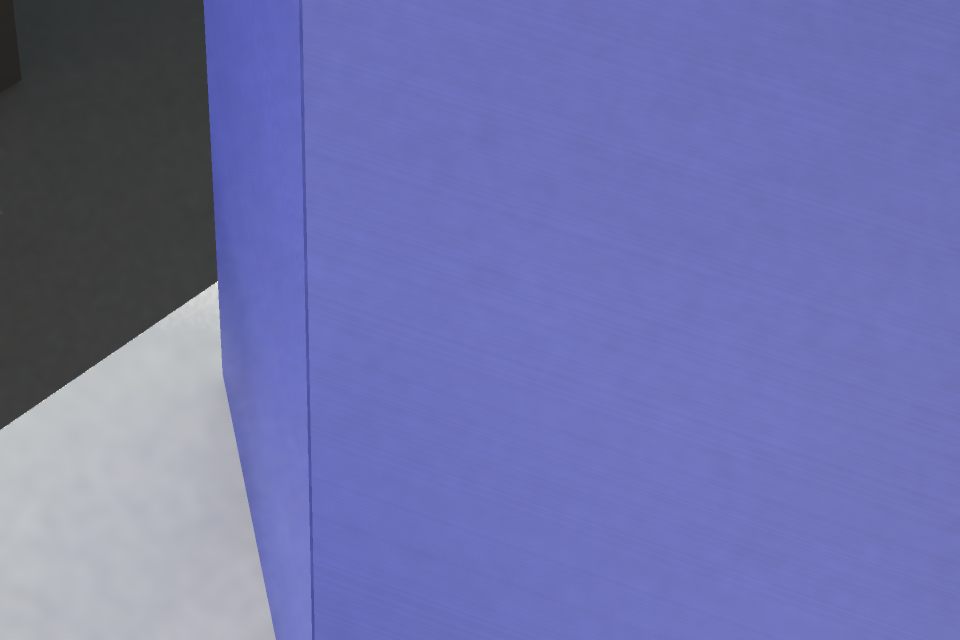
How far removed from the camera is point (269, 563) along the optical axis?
1100 mm

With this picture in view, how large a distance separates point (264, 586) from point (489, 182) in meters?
0.41

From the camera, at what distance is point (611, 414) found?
31.72 inches

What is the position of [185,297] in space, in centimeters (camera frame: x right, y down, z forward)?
(-24.7, -1.9, 226.3)

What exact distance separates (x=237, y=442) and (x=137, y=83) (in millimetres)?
1322

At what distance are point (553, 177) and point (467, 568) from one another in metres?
0.18

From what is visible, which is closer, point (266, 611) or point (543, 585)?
point (543, 585)

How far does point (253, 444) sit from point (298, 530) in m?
0.15

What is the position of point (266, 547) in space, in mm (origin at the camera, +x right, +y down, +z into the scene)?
(-87, 93, 1105)

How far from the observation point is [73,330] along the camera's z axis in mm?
2231

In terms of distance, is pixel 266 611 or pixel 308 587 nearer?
pixel 308 587

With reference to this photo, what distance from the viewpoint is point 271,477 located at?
1042 mm

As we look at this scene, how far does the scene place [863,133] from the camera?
0.70 metres

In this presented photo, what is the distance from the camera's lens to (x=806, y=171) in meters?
0.71

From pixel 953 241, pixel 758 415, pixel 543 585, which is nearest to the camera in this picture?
pixel 953 241

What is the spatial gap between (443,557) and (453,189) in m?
0.16

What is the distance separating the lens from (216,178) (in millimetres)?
1127

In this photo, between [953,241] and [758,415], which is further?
[758,415]

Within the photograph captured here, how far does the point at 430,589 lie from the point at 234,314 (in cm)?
25.8

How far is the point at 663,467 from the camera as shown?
31.94 inches

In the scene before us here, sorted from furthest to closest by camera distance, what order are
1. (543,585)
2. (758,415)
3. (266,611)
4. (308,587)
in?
(266,611)
(308,587)
(543,585)
(758,415)

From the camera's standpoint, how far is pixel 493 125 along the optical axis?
751 mm

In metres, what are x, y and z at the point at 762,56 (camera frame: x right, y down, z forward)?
(0.073, -0.068, 0.696)
